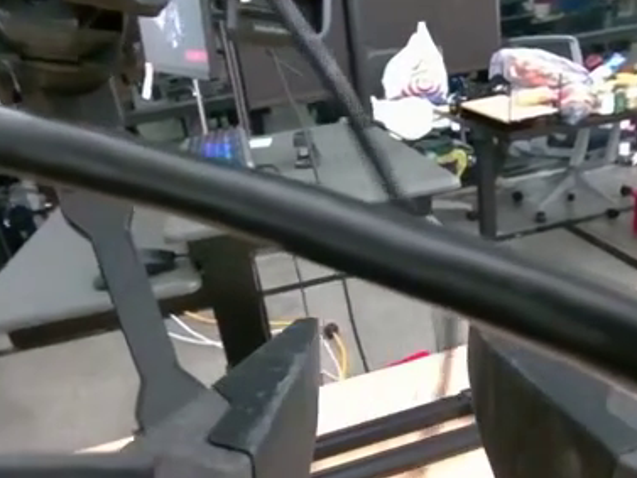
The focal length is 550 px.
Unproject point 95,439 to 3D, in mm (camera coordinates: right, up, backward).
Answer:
(-780, -707, -1942)

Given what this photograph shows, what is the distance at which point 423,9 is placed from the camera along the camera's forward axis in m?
3.048

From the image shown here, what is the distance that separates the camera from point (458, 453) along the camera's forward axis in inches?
23.87

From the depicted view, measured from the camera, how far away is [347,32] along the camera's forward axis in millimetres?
1234

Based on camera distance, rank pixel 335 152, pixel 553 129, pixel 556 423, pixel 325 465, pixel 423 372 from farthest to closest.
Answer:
pixel 553 129
pixel 335 152
pixel 423 372
pixel 325 465
pixel 556 423

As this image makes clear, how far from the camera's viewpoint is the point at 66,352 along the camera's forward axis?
8.301 feet

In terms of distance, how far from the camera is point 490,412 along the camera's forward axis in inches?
3.51

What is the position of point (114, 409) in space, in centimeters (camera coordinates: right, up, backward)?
(-76.7, -64.4, -208.5)

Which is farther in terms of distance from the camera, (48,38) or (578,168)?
(578,168)

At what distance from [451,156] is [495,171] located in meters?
0.444

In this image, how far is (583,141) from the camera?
9.402ft

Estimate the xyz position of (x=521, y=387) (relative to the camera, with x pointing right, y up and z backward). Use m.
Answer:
(0.029, -0.022, -0.077)

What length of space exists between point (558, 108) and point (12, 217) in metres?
2.941

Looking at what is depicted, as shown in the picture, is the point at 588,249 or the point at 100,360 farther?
the point at 588,249

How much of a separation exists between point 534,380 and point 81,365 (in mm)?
2613

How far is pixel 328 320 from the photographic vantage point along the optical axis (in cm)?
248.6

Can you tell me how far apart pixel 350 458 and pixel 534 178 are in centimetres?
319.5

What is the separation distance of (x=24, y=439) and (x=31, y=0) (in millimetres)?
2232

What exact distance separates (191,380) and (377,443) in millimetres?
243

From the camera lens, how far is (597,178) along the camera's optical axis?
11.130 feet

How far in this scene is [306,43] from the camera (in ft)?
0.580

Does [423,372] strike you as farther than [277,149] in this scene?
No

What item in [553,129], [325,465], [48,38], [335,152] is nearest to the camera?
[48,38]
